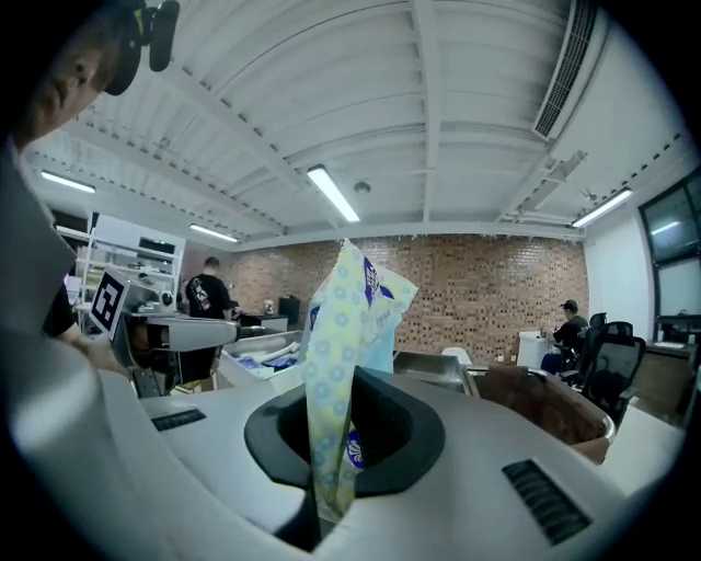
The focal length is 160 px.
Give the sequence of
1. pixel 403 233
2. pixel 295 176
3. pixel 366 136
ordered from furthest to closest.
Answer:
pixel 403 233, pixel 295 176, pixel 366 136

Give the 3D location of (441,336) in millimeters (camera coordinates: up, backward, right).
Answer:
(-1086, -3069, 2083)

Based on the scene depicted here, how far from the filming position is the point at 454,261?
307.5 centimetres

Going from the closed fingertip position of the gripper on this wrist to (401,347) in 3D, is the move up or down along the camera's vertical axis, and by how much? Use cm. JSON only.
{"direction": "down", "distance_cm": 132.6}

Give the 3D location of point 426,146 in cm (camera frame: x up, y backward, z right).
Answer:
(188.8, -169.8, 113.7)

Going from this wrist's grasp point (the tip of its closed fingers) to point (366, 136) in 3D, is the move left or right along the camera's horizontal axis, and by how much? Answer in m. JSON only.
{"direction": "right", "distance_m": 0.327}

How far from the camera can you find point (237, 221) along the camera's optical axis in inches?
176.47

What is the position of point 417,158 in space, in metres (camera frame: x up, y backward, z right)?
(1.922, -2.000, 1.134)

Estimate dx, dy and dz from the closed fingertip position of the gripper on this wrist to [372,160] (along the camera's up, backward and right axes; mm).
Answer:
(2006, -2084, 478)

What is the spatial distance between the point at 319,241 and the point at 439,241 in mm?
3037

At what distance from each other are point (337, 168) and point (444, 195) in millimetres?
2066

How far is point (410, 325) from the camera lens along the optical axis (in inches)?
131.77

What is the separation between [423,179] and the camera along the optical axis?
2410mm

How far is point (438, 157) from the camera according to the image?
73.25 inches

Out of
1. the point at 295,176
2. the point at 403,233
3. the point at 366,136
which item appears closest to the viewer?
the point at 366,136

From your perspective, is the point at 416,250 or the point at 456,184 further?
the point at 416,250

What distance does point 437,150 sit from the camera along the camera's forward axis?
1.611 m

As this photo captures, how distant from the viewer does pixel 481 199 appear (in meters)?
2.472

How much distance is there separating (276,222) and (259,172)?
2176 millimetres

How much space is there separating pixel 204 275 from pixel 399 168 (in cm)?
353.1

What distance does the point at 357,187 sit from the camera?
2311 millimetres

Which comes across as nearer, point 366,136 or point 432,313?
point 366,136

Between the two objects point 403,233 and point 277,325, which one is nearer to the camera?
point 277,325

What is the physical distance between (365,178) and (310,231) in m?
2.430

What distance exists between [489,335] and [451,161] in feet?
10.926

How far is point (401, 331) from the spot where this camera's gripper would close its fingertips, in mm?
3672

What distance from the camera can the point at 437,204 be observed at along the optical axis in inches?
116.40
